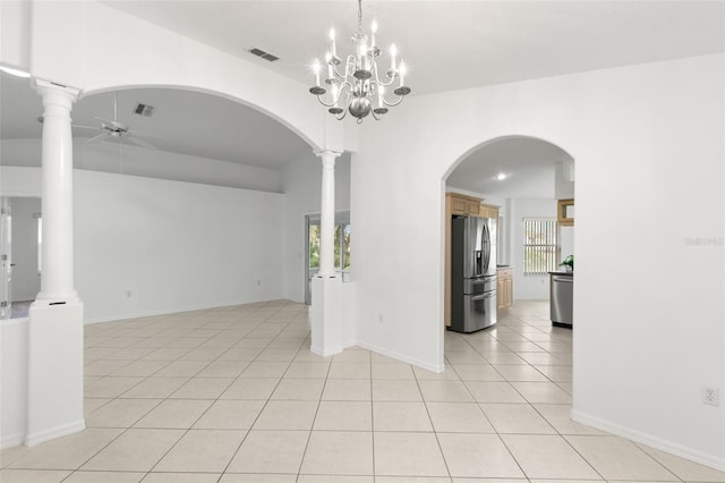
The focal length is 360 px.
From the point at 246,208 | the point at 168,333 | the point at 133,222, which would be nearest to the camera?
the point at 168,333

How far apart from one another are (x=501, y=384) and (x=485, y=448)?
1.23 metres

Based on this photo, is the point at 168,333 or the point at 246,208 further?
the point at 246,208

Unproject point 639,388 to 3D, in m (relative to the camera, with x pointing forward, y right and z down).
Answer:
(2.70, 2.05, 1.09)

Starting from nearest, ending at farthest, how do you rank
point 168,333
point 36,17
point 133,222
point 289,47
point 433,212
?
point 36,17, point 289,47, point 433,212, point 168,333, point 133,222

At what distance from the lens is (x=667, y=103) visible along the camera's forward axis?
263cm

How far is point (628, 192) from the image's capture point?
277 centimetres

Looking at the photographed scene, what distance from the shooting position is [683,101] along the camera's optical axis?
8.44 feet

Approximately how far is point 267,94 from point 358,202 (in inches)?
66.6

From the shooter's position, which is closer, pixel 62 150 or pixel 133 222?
pixel 62 150

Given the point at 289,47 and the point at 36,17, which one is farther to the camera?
the point at 289,47

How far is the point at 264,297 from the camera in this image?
8.32 metres

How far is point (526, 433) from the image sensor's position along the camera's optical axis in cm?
267

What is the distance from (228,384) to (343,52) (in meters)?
3.20

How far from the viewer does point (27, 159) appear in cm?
642

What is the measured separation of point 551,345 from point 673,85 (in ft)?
11.7

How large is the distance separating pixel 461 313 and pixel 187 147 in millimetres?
6090

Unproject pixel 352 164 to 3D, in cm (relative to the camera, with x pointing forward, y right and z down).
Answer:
(488, -13, -102)

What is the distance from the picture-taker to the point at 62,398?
8.31ft

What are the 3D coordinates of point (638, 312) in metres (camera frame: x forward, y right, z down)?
(2.72, 2.06, 0.53)

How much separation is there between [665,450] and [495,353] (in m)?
2.12

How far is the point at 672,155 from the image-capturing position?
2598 mm

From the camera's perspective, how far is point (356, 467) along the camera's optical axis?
2.25m
